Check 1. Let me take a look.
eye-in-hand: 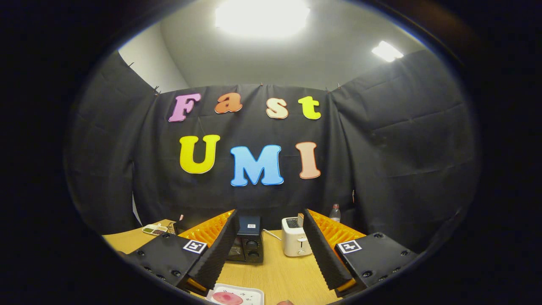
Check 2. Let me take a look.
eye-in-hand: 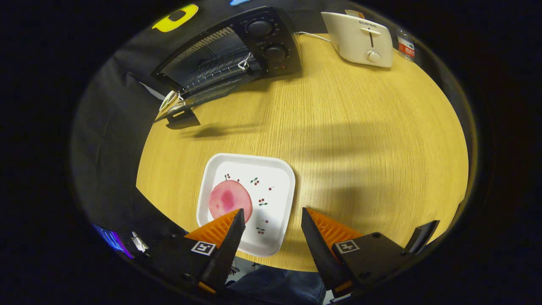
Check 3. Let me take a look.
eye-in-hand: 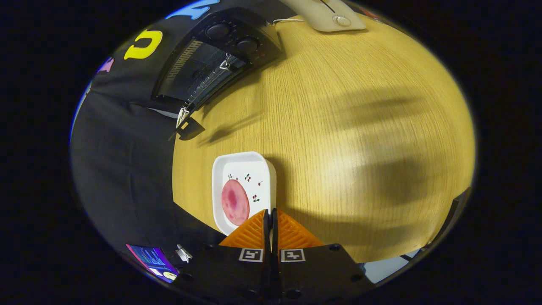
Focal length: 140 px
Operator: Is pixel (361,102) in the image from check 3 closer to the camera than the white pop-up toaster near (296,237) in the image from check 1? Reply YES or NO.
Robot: YES
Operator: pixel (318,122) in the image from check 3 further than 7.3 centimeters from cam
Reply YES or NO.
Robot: YES
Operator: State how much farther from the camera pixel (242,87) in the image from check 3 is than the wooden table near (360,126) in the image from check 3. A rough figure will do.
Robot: 13 centimeters
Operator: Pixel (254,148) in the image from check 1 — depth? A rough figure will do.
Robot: 89 centimeters
